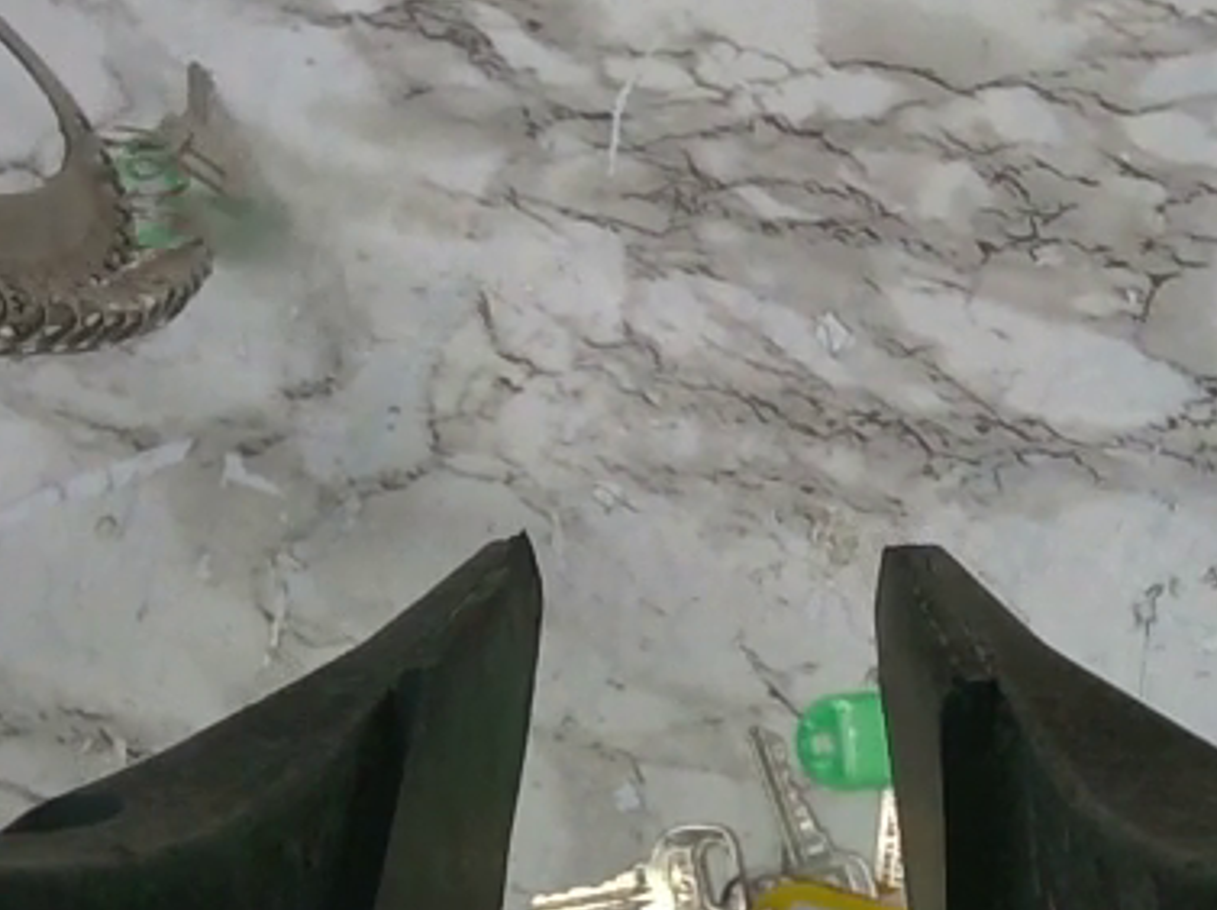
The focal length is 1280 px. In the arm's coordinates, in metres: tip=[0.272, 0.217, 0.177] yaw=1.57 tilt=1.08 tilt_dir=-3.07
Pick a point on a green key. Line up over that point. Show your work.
Green key: pixel (840, 734)
Where the gripper would land: (823, 615)
Gap right in the picture ≈ 0.003 m
Gap up in the picture ≈ -0.027 m
Picture right, in the arm's axes = (cos(yaw), sin(yaw)) = (cos(1.57), sin(1.57)) = (0.001, 1.000)
Picture up, in the arm's axes = (-sin(yaw), cos(yaw)) = (-1.000, 0.001)
Move = gap right × picture right + gap up × picture up = 0.003 × (0.001, 1.000) + (-0.027) × (-1.000, 0.001) = (0.027, 0.003) m
New position = tip + move = (0.272, 0.217) + (0.027, 0.003) = (0.299, 0.220) m
Length of the move = √(0.027² + 0.003²) = 0.027 m
Lined up before moving (within 0.02 m)? 0.027 ≥ 0.02, so no
